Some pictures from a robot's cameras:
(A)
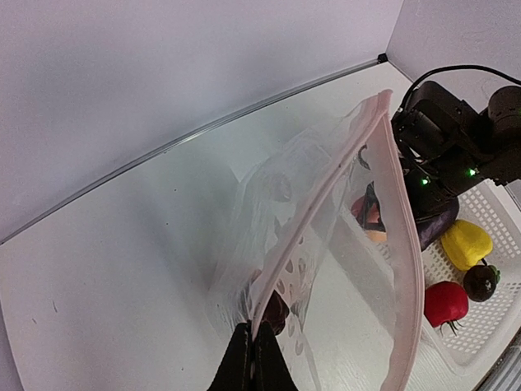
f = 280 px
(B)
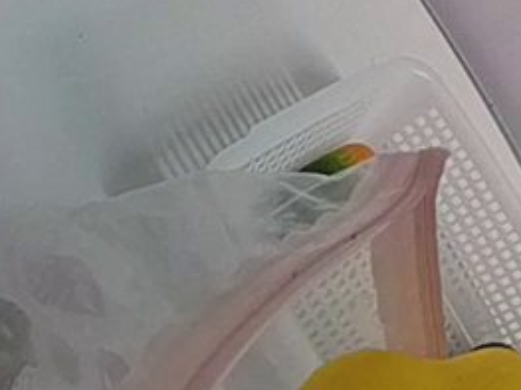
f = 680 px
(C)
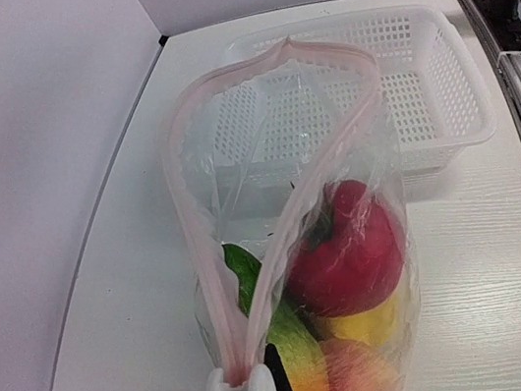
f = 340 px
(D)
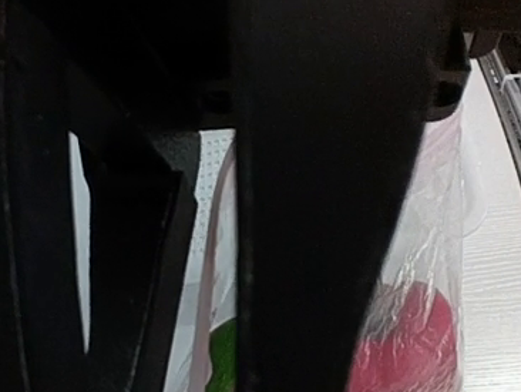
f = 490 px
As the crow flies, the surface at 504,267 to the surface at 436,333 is 29.6 cm.
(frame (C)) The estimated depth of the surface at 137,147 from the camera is 60.9 cm.
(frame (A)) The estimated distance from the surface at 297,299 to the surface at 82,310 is 36.5 cm.
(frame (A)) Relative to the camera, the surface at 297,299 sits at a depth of 40.5 cm.
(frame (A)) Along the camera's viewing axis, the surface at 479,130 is 20.4 cm out.
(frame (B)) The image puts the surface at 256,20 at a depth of 62.1 cm.
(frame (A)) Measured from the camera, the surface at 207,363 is 36.3 cm away.
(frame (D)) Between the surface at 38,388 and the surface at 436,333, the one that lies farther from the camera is the surface at 436,333.
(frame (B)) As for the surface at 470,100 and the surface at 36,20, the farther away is the surface at 470,100.
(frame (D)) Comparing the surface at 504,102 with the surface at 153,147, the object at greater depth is the surface at 504,102.
